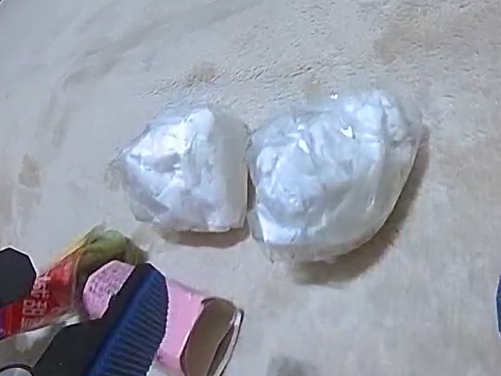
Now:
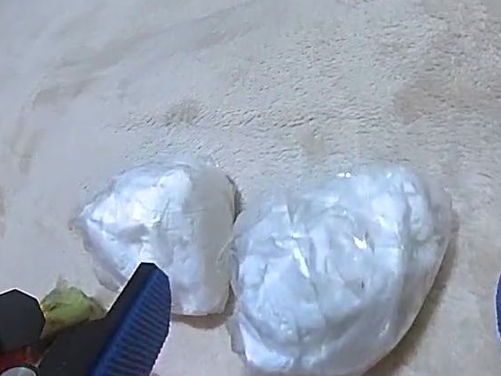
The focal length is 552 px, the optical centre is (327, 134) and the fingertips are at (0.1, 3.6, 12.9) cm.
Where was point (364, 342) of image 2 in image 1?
[355, 213]
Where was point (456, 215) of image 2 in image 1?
[426, 128]
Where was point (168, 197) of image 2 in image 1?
[195, 130]
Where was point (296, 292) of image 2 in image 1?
[300, 168]
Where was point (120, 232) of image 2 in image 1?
[156, 162]
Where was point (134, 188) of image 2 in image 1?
[167, 125]
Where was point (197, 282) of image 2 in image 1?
[220, 200]
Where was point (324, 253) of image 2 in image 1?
[321, 142]
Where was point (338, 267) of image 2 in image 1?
[332, 153]
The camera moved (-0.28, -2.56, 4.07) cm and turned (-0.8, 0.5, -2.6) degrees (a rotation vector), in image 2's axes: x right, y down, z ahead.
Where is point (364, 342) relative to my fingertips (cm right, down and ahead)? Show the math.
In image 1: (355, 213)
Lens distortion: large, but it mostly cancels out here
With the camera's turn undone = (355, 213) rotated by (0.8, -0.5, 2.6) degrees = (347, 206)
Disparity in y = 206 − 342 = -136 px
Pixels from centre = 206 − 134 = 72 px
Depth = (focal length × move down − pixels from centre × move ahead) / disparity = (552 × (-2.56) − 72 × 4.07) / (-136) = (-1413.12 − 293.04) / (-136) = -1706.16 / (-136) = 12.5 cm
Right of the camera ≈ 0.9 cm
Down from the camera ≈ 5.0 cm
Offset = (right, down, depth) − fingertips = (0.9, 5.0, 12.5) − (0.1, 3.6, 12.9) = (0.8, 1.4, -0.4) cm
Between the fingers? maybe
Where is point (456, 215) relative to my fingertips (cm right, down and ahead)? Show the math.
In image 1: (426, 128)
Lens distortion: small
With the camera's turn undone = (426, 128) rotated by (0.8, -0.5, 2.6) degrees = (421, 125)
Disparity in y = 125 − 215 = -90 px
Pixels from centre = 125 − 134 = -9 px
Depth = (focal length × move down − pixels from centre × move ahead) / disparity = (552 × (-2.56) − (-9) × 4.07) / (-90) = (-1413.12 − (-36.63)) / (-90) = -1376.49 / (-90) = 15.3 cm
Right of the camera ≈ 3.7 cm
Down from the camera ≈ 2.3 cm
Offset = (right, down, depth) − fingertips = (3.7, 2.3, 15.3) − (0.1, 3.6, 12.9) = (3.6, -1.3, 2.4) cm
Between the fingers? no
